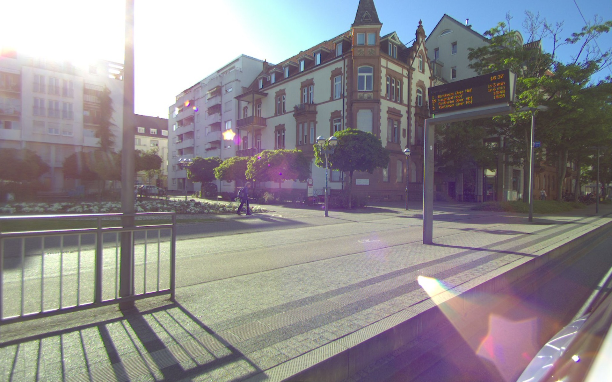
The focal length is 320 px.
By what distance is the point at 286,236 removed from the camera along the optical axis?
9.07 metres

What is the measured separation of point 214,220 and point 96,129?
42.9m

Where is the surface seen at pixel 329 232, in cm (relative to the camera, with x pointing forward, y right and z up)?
(950, 83, -131)

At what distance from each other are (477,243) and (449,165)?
2815 cm

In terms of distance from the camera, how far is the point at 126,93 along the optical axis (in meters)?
3.22

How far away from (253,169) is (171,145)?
47.4m

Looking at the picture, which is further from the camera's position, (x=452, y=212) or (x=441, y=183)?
(x=441, y=183)

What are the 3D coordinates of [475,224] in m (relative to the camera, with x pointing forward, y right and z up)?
(11.16, 6.11, -1.27)

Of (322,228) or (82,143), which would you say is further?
(82,143)

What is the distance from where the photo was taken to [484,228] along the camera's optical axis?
392 inches

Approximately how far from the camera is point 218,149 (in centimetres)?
4959

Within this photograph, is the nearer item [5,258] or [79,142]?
[5,258]

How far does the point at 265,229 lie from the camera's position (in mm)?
11007

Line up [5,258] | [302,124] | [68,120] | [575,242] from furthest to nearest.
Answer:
[68,120]
[302,124]
[575,242]
[5,258]

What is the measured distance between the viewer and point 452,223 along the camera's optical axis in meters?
11.6

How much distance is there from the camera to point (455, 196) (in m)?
33.6

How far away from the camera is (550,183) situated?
4601cm

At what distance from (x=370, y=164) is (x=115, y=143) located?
40118 mm

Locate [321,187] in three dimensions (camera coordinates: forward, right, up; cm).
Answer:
(3235, 200, -3)

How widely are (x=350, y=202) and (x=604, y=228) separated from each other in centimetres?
1273

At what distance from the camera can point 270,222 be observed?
12753 mm

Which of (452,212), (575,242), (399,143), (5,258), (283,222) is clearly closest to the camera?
(5,258)

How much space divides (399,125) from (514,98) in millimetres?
26522
